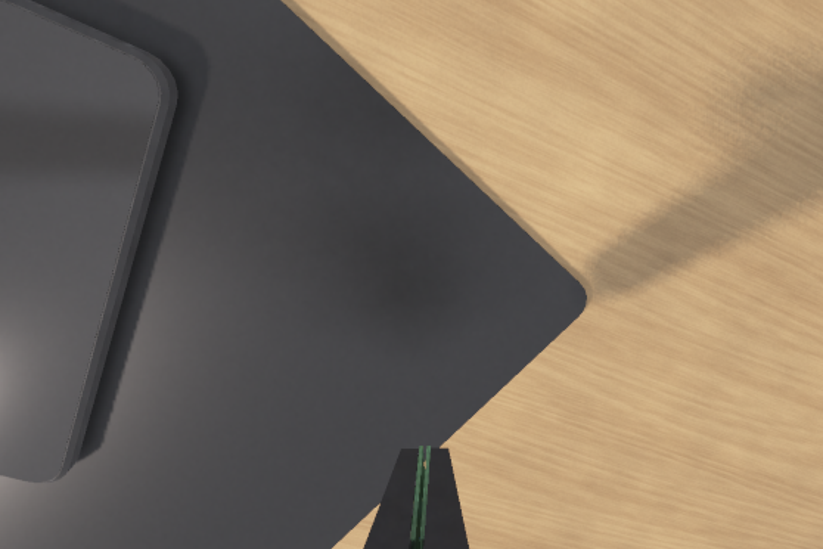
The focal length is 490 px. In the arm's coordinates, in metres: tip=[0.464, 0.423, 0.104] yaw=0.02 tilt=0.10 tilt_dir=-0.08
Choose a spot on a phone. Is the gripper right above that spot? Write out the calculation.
Phone: pixel (59, 220)
Where the gripper would land: (421, 378)
Offset right in the image ≈ -0.099 m
Offset up in the image ≈ 0.065 m
Image right, in the arm's axes = (cos(yaw), sin(yaw)) = (cos(0.02), sin(0.02)) = (1.000, 0.020)
Image up, in the arm's axes = (-sin(yaw), cos(yaw)) = (-0.020, 1.000)
Move = offset right × image right + offset up × image up = -0.099 × (1.000, 0.020) + 0.065 × (-0.020, 1.000) = (-0.100, 0.063) m
Target = tip + move = (0.464, 0.423) + (-0.100, 0.063) = (0.364, 0.486) m
Distance to move = √((-0.100)² + 0.063²) = 0.118 m
Lined up (within 0.02 m)? 0.118 ≥ 0.02, so no
